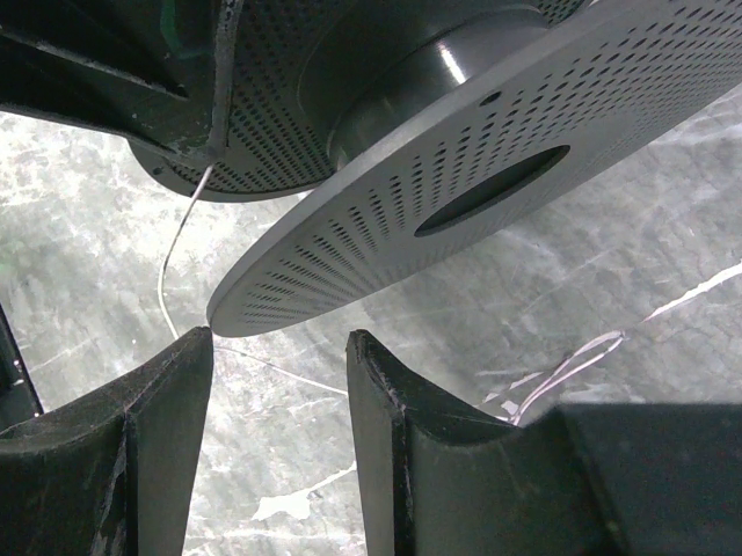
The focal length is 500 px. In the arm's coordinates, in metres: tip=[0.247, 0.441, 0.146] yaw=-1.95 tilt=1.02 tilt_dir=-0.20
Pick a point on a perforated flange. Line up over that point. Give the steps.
Perforated flange: at (588, 93)
Spot straight below the gripper: (359, 338)
Error right in the picture ~ 0.076 m
Error up in the picture ~ 0.045 m
Picture right, in the arm's axes = (cos(yaw), sin(yaw)) = (cos(-1.95), sin(-1.95)) = (-0.370, -0.929)
Picture up, in the arm's axes = (-sin(yaw), cos(yaw)) = (0.929, -0.370)
Move = error right * picture right + error up * picture up = 0.076 * (-0.370, -0.929) + 0.045 * (0.929, -0.370) = (0.014, -0.087) m
Target = tip + move = (0.247, 0.441) + (0.014, -0.087) = (0.261, 0.354) m
Distance to move = sqrt(0.014**2 + (-0.087)**2) = 0.088 m
Already lined up (within 0.02 m)? 0.088 >= 0.02, so no
